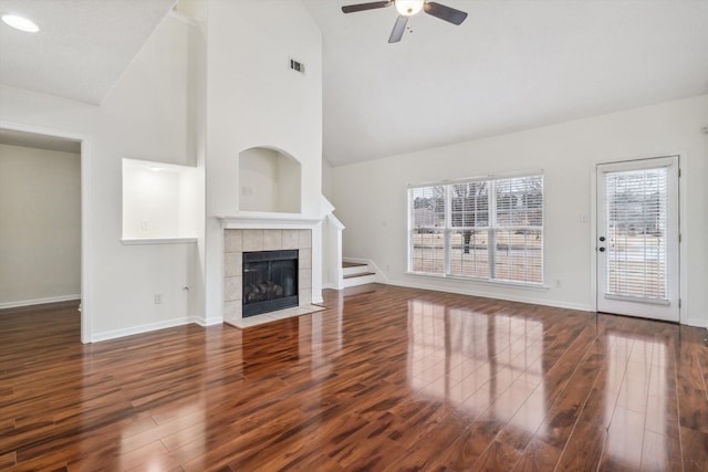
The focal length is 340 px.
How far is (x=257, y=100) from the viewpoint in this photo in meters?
4.64

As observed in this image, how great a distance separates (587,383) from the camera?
2.66 metres

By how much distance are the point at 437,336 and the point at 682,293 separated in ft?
10.9

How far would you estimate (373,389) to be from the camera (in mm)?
2543

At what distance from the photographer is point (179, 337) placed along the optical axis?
12.5 feet

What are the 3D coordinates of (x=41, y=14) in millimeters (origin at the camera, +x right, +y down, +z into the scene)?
(-1960, -1388, 2135)

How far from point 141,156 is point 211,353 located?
247 centimetres

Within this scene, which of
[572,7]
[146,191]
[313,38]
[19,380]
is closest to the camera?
[19,380]

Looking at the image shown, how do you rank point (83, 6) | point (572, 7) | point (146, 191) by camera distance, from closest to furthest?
point (83, 6) → point (572, 7) → point (146, 191)

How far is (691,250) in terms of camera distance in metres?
4.25

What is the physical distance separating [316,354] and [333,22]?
470cm

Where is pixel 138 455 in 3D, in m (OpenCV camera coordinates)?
(-1.14, 1.17, 1.80)

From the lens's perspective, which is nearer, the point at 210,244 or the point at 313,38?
the point at 210,244

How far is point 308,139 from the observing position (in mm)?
5281

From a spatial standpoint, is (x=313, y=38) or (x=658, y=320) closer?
(x=658, y=320)

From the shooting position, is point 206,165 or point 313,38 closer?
point 206,165

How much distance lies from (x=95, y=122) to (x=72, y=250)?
2948mm

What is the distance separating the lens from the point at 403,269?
7.12m

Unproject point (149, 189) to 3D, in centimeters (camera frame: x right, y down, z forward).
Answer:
(-269, -61, 449)

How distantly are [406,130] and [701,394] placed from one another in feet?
17.3

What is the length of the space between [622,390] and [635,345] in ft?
4.48

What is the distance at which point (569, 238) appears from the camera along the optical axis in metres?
5.11

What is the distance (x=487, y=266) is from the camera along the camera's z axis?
599 centimetres
